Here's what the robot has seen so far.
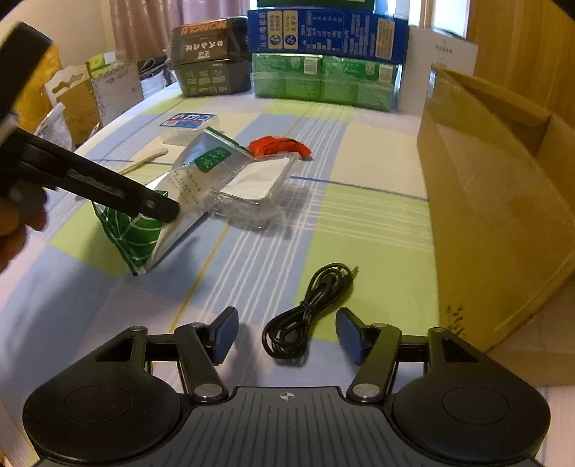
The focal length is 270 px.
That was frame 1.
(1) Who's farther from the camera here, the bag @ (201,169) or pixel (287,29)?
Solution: Pixel (287,29).
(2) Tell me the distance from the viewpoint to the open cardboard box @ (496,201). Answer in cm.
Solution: 10.7 cm.
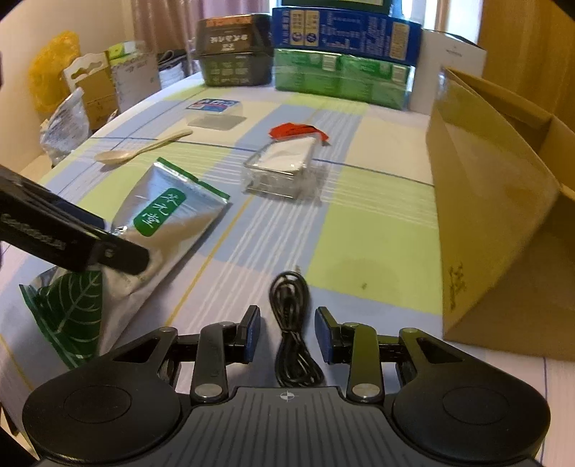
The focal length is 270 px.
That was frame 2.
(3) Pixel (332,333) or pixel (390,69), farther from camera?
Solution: Pixel (390,69).
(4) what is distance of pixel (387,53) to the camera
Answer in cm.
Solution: 35.8 cm.
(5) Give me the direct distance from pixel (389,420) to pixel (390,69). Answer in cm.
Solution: 51.1 cm.
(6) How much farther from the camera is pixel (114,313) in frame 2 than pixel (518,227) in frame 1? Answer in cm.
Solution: 5.7 cm.
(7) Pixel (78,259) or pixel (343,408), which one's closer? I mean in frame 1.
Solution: Pixel (343,408).
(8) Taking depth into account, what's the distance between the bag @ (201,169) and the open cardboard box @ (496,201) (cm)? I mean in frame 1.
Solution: 21.9 cm.
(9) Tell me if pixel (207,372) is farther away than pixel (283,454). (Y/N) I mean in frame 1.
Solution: Y.
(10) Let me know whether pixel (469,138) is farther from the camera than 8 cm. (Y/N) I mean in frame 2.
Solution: Y.
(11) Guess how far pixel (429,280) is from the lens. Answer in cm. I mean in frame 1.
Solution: 19.0 cm.
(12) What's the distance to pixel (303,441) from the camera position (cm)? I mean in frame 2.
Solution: 4.2 cm.
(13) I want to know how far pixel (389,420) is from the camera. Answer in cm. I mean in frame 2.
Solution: 4.7 cm.
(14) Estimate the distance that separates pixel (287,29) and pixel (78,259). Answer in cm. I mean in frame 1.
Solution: 45.7 cm.
